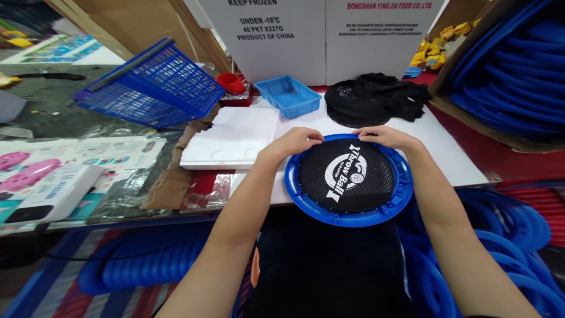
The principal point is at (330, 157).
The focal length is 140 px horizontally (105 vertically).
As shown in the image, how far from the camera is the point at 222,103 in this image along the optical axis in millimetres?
468

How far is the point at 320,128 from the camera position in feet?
1.424

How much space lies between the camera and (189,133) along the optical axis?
13.58 inches

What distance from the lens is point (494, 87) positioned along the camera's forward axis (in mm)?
394

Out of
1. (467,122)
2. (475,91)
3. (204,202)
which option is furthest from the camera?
(467,122)

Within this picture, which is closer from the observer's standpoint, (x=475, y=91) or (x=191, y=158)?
(x=191, y=158)

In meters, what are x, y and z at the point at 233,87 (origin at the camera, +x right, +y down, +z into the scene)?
(-0.324, -0.308, 0.475)

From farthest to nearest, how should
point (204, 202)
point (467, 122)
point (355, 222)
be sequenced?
point (467, 122), point (204, 202), point (355, 222)

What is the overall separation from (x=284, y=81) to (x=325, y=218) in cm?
57.7

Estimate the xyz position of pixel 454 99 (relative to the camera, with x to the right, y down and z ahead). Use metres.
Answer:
(0.431, -0.270, 0.500)

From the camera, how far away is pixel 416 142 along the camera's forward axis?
0.325 metres

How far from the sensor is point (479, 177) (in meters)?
0.371

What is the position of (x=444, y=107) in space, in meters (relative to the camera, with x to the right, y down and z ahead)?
(0.399, -0.237, 0.505)

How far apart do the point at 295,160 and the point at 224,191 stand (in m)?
0.183

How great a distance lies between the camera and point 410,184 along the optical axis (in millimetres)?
337

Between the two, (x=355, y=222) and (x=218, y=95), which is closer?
(x=355, y=222)

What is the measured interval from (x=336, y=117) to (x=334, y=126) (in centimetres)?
4.5

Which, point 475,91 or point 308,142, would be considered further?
point 475,91

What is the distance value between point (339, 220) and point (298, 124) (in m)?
0.357

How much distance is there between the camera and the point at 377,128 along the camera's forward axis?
357mm

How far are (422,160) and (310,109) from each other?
36.9cm

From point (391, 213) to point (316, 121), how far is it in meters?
0.385

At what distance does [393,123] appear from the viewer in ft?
1.531
